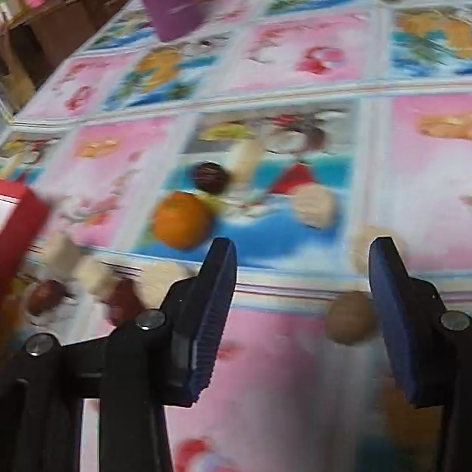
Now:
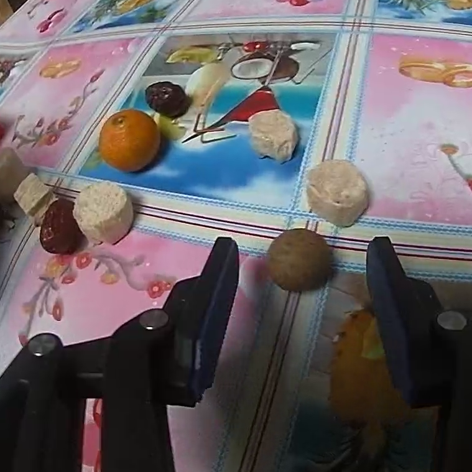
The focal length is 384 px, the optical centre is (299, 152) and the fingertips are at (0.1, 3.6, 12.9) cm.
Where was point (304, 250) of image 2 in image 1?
[354, 309]
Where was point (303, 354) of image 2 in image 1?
[360, 397]
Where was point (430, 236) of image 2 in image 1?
[463, 282]
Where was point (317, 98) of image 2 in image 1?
[348, 167]
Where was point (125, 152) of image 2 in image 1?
[177, 230]
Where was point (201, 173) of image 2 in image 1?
[251, 245]
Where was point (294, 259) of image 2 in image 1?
[347, 317]
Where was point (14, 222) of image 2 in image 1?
[74, 300]
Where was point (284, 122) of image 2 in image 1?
[322, 193]
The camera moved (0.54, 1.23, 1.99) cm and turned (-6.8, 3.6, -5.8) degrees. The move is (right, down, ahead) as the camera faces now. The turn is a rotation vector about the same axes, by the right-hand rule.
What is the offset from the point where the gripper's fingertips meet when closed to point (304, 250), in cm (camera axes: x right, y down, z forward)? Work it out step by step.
Same point in image 1: (354, 309)
Lens distortion: too large to triangulate
Depth ≈ 12.8 cm
Right of the camera = (x - centre x) · depth / focal length = (304 - 299) · 12.8 / 384 = 0.2 cm
Down from the camera = (y - centre y) · depth / focal length = (250 - 152) · 12.8 / 384 = 3.3 cm
Offset = (right, down, depth) - fingertips = (0.2, 3.3, 12.8) - (0.1, 3.6, 12.9) = (0.1, -0.3, -0.1) cm
Between the fingers? yes
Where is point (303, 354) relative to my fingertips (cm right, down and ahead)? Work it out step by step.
Same point in image 1: (360, 397)
Lens distortion: too large to triangulate
Depth ≈ 11.7 cm
Right of the camera ≈ 0.1 cm
Down from the camera ≈ 6.8 cm
Offset = (right, down, depth) - fingertips = (0.1, 6.8, 11.7) - (0.1, 3.6, 12.9) = (0.0, 3.2, -1.2) cm
Between the fingers? no
